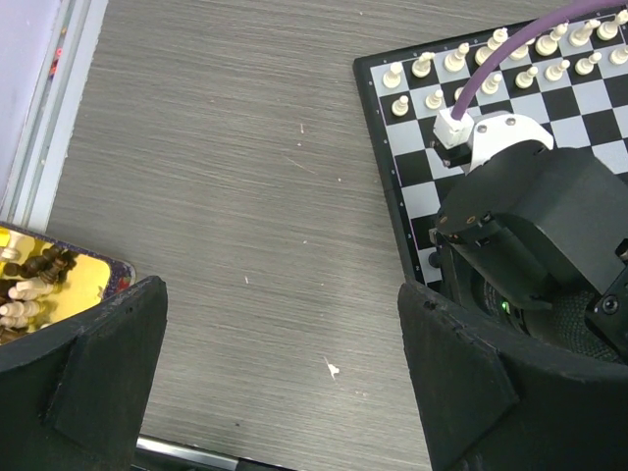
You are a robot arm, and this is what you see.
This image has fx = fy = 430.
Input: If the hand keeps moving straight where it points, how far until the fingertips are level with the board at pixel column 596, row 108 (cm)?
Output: 28.2 cm
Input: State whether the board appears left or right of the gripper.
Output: right
